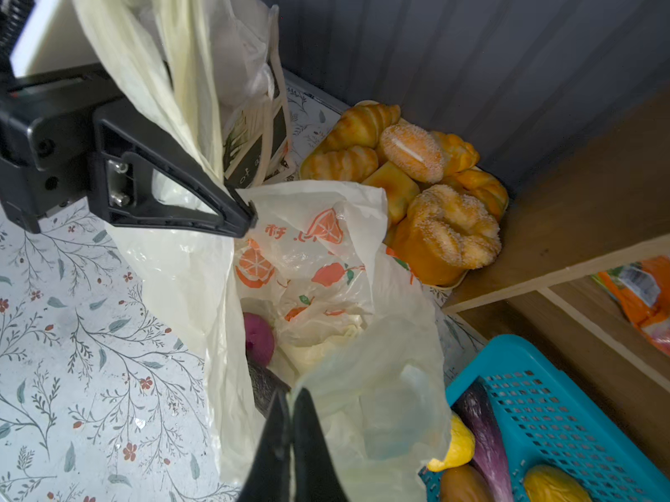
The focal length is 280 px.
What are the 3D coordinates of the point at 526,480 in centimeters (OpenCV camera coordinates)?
(22.0, 25.2, 37.5)

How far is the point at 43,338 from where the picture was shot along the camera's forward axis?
342mm

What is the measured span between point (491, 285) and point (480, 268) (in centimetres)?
6.8

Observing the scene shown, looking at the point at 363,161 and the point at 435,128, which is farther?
the point at 435,128

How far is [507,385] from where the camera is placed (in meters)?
0.382

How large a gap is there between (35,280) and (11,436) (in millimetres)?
193

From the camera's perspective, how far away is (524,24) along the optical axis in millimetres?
364

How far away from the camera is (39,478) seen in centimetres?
29.8

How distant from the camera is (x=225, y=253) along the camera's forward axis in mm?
156

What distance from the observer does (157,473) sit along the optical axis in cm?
32.3

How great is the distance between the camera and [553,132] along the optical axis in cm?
44.2

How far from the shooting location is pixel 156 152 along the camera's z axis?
0.115m

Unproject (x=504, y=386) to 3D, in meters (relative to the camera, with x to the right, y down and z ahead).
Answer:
(0.203, 0.155, 0.384)

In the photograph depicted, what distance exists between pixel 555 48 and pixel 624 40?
0.178ft

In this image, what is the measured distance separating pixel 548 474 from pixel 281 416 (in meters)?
0.433

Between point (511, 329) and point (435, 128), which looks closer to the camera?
point (511, 329)

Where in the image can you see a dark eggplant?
(267,384)

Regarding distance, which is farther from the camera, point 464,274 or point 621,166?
point 464,274
